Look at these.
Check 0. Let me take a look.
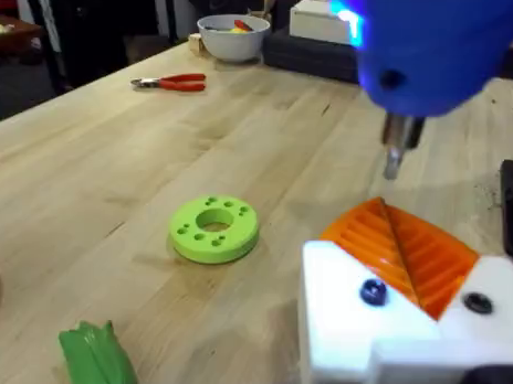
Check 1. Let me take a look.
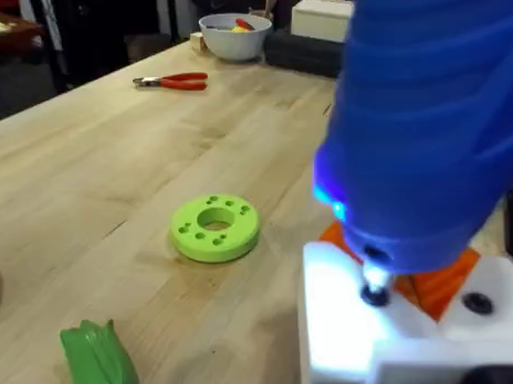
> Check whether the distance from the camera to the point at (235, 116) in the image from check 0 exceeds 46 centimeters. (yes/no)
Yes
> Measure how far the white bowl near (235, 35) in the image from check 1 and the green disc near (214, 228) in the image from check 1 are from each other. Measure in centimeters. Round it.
The distance of the white bowl near (235, 35) in the image from check 1 from the green disc near (214, 228) in the image from check 1 is about 51 centimeters.
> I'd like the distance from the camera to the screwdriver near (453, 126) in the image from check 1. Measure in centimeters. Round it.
From the lens, the screwdriver near (453, 126) in the image from check 1 is about 8 centimeters away.
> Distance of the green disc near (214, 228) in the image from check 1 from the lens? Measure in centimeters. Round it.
From where the picture was taken, the green disc near (214, 228) in the image from check 1 is about 43 centimeters away.
